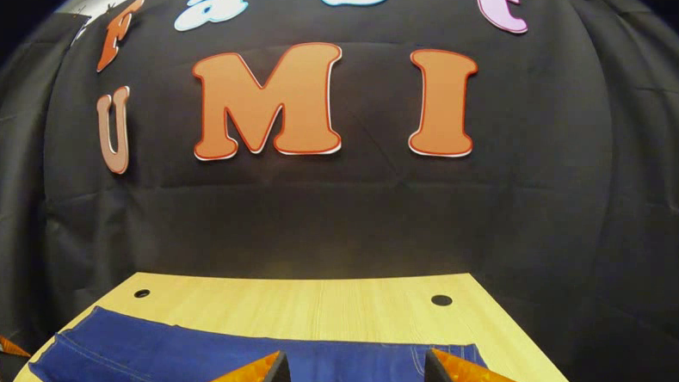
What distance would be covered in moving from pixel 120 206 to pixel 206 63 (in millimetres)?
478

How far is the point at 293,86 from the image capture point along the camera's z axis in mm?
532

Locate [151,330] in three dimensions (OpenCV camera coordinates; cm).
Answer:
(-36.6, 27.9, 37.0)

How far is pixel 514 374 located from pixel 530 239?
41.0cm

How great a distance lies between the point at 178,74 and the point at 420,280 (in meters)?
0.819

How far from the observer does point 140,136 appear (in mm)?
560

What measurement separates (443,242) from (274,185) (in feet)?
1.312

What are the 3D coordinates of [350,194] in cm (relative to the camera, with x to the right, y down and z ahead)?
(2.3, 0.9, 57.2)

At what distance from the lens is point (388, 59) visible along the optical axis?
530mm

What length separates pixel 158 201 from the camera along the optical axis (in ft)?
1.924

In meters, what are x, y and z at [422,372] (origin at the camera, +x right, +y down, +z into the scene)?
(0.113, 0.275, 0.287)

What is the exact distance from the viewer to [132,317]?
41.2 centimetres

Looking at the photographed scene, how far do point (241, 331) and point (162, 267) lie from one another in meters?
0.383

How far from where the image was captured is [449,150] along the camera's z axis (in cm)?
55.1

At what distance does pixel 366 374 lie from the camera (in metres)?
0.294

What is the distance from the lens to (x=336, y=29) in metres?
0.520

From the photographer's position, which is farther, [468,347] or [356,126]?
[356,126]

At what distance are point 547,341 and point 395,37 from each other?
0.975 metres

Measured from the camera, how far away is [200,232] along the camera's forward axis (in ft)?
1.956

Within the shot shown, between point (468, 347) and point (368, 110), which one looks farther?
point (368, 110)
